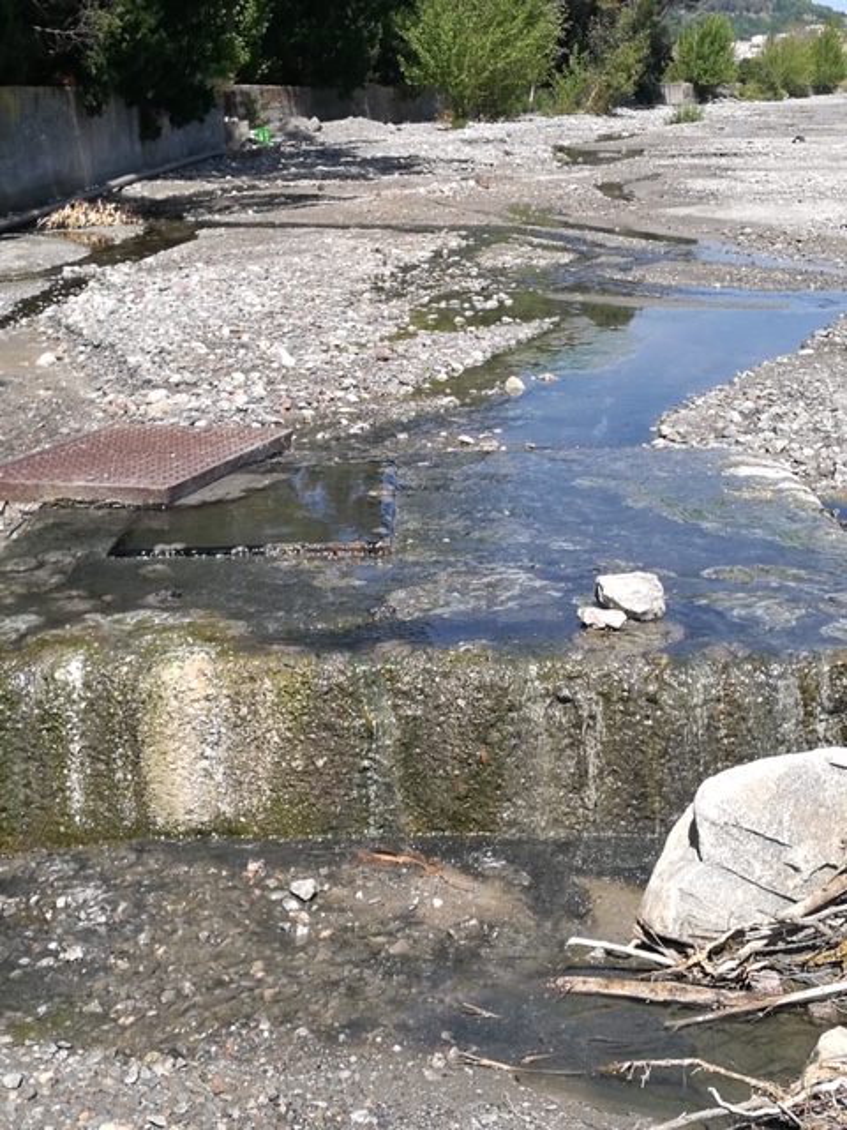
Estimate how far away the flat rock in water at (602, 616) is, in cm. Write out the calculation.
Opposite edges: (577, 616), (627, 621)
Physical span: about 17.3 cm
Span in pixels = sqrt((627 - 577)^2 + (621 - 616)^2) = 50 px
Focal length: about 1430 px
Depth = focal length * physical span / span in pixels = 1430 * 17.3 / 50 = 494.8 cm
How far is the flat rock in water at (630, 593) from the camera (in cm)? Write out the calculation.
Opposite edges: (595, 596), (665, 596)
Physical span: about 24.5 cm
Span in pixels = 665 - 595 = 70 px
Depth = focal length * physical span / span in pixels = 1430 * 24.5 / 70 = 500.5 cm
